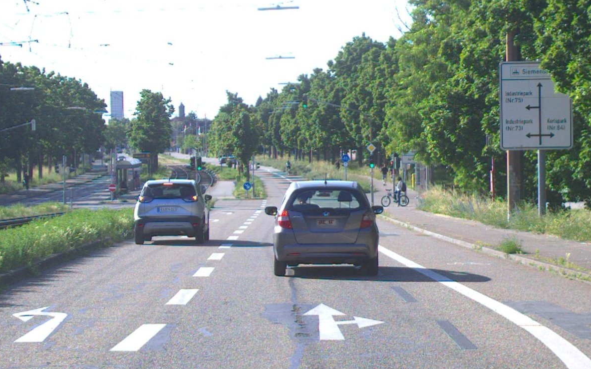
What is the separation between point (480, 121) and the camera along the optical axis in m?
64.6

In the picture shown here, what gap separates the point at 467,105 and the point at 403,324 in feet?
160

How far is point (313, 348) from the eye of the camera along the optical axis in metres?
15.2

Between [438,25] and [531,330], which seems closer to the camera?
[531,330]

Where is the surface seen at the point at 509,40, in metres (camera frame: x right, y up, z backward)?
(6.85, 4.59, -54.56)

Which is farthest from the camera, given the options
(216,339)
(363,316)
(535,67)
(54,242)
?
(535,67)

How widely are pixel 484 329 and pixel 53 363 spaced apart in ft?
15.5

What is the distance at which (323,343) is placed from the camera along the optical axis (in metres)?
15.8

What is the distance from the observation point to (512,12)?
54.5 meters

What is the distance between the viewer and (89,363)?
1414 centimetres

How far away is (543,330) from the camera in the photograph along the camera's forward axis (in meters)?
16.7

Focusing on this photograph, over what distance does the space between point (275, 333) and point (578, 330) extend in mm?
2971

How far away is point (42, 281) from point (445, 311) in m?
8.16

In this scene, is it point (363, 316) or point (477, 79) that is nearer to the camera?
point (363, 316)

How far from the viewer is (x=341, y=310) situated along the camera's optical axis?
63.5 ft

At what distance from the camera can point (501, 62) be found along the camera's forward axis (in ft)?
180

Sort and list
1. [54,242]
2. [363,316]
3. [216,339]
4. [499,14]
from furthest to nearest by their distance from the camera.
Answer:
[499,14] → [54,242] → [363,316] → [216,339]

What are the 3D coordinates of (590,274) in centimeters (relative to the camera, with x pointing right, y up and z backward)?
(449, -135, -2594)

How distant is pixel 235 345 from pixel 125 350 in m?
1.06

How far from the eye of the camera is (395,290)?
22.4 meters

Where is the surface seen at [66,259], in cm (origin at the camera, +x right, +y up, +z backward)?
(-409, -133, -3062)

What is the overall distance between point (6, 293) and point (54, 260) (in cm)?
569

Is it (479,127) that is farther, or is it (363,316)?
(479,127)
